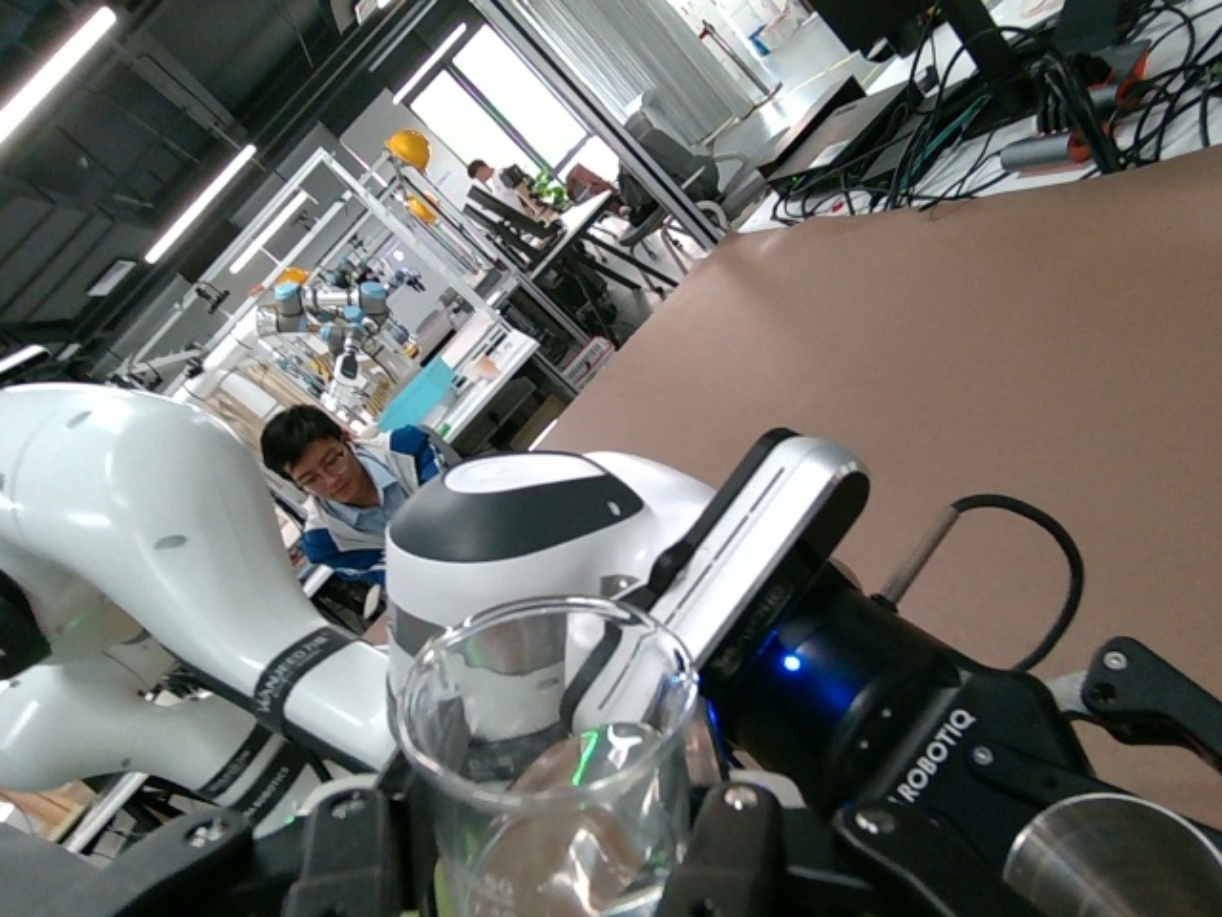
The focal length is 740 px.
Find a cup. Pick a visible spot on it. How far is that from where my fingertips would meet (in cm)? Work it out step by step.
Where the fingertips would meet: at (566, 730), depth ≈ 16.4 cm
Cup: at (545, 711), depth ≈ 15.5 cm
Ahead = object depth - fingertip depth = 15.5 - 16.4 = -0.9 cm
Right of the fingertips ≈ -0.4 cm
Down from the fingertips ≈ -0.7 cm
Distance = sqrt(ahead^2 + right^2 + down^2) = sqrt((-0.9)^2 + (-0.4)^2 + (-0.7)^2) = 1.2 cm
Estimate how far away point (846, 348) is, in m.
0.790
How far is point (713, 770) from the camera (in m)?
0.128
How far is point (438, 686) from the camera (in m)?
0.142
